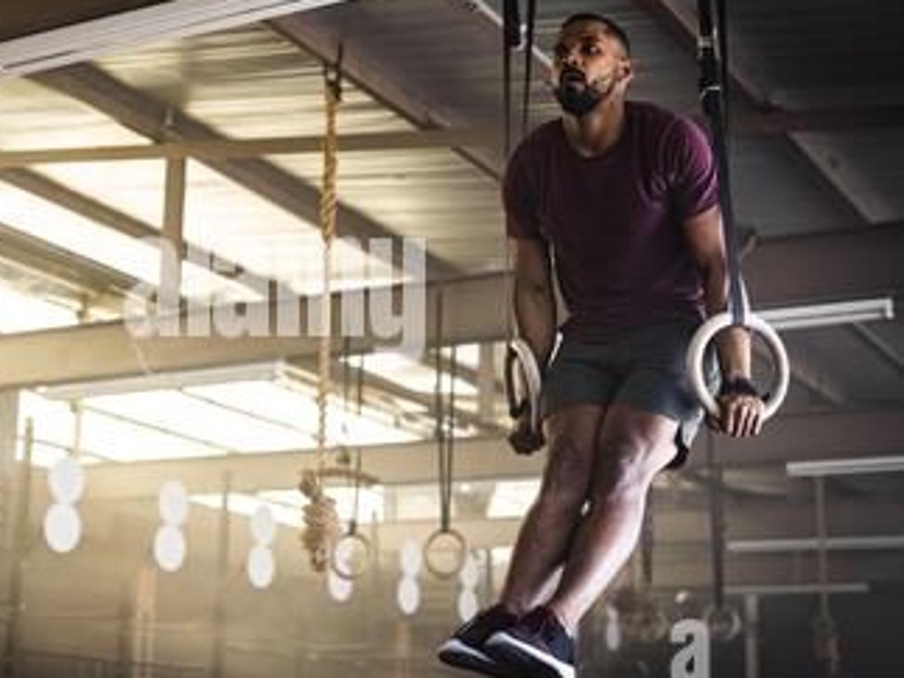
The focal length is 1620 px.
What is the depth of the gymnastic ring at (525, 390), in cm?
286.5
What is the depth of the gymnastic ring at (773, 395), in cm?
263.7
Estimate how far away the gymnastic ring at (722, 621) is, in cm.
988.3
